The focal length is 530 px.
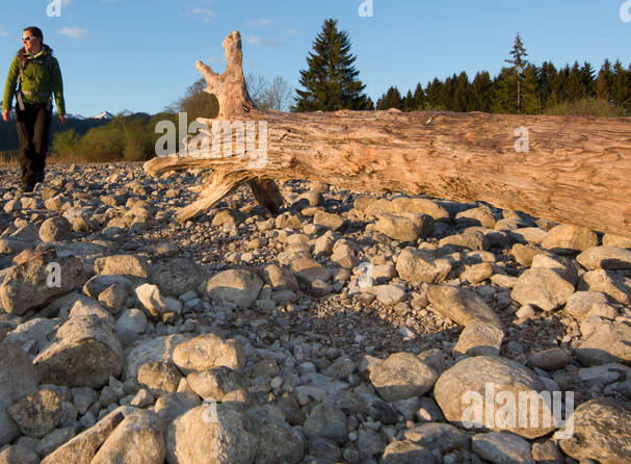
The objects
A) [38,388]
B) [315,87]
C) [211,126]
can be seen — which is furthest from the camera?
[315,87]

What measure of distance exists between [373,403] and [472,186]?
2.25 meters

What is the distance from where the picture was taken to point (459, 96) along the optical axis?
53.2m

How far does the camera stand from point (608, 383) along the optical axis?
3024 millimetres

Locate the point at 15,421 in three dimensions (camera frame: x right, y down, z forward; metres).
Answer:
(-1.43, 0.90, 2.35)

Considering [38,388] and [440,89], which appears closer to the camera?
[38,388]

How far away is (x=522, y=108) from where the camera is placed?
47.5 meters

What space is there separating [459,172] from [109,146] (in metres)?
16.1

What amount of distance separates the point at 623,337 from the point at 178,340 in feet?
7.89

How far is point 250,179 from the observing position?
5.59 m

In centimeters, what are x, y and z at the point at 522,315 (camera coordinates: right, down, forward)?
(120, 49, 361)

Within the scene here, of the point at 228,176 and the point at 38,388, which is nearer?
the point at 38,388

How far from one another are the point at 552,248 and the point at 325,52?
3830 cm

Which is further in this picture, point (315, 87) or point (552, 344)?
point (315, 87)

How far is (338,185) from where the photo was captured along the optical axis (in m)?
5.10

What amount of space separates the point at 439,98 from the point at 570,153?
175ft

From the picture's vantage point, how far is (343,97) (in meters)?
40.2

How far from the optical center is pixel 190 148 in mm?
5621

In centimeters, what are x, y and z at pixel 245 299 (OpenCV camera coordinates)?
(-51, 45, 366)

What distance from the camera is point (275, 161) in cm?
526

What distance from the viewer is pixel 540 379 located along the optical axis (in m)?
2.94

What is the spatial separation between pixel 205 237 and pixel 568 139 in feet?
9.90

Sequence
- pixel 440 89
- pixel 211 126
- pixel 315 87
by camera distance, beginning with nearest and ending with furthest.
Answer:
pixel 211 126 < pixel 315 87 < pixel 440 89
